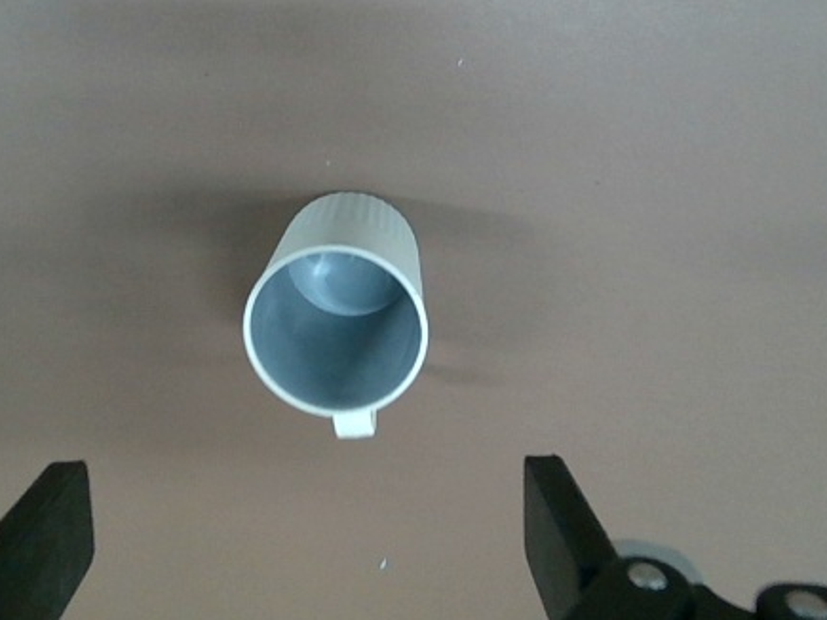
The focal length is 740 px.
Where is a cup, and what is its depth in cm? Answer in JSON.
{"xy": [335, 312], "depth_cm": 42.7}
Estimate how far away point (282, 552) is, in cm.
48.3
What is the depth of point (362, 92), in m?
0.39
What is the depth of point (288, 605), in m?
0.50
